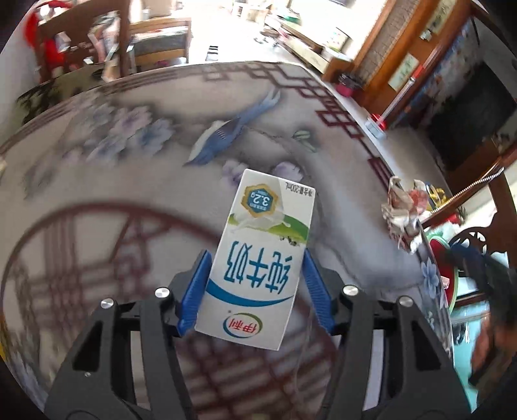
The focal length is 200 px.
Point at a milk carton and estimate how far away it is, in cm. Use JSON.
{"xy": [246, 305], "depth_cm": 10.6}
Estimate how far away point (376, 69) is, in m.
1.523
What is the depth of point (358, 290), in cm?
7.2
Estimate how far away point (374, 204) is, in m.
0.226
